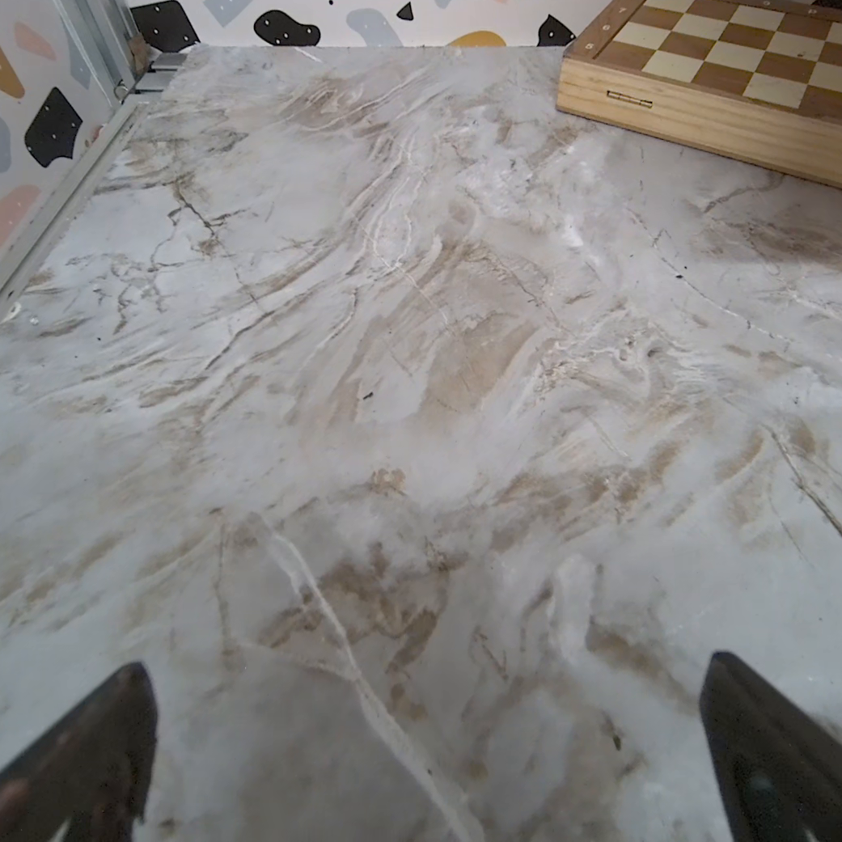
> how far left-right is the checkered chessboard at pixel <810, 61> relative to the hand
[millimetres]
199 right
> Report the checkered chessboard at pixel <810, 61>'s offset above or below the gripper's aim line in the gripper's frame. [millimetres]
97 up
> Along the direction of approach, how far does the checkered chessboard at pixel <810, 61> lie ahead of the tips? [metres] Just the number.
0.262
